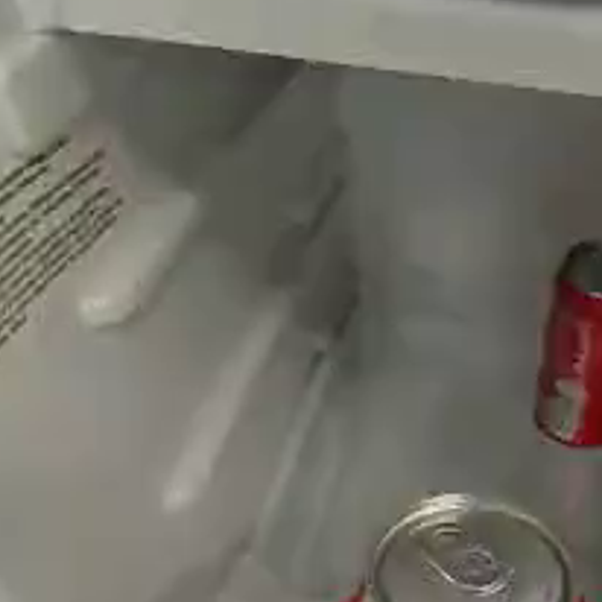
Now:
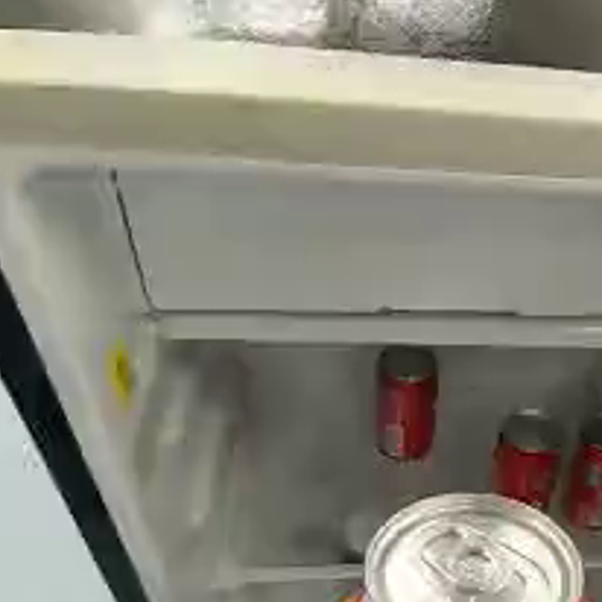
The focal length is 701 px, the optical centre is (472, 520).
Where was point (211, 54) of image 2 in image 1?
out of view
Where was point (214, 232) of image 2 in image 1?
out of view
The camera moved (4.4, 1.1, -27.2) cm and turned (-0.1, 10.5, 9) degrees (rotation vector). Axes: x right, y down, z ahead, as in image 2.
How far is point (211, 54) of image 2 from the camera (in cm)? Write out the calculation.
Same point in image 1: out of view, so can't triangulate
Depth: about 25.8 cm
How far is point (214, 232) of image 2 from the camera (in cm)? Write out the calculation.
Same point in image 1: out of view, so can't triangulate
Depth: about 35.2 cm
